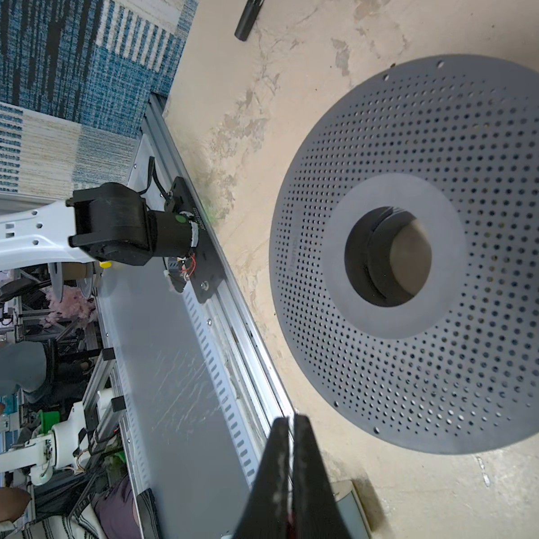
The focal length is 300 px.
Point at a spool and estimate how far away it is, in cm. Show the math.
Pixel: (517, 187)
Edges: (456, 55), (456, 454)
Span in pixels = 454 − 55 = 399 px
Real span ≈ 18.2 cm
Distance = focal length × real span ÷ span in pixels = 300 × 18.2 ÷ 399 = 13.7 cm
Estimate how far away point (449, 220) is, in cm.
15.0
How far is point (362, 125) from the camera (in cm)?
18.4
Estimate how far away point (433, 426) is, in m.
0.15
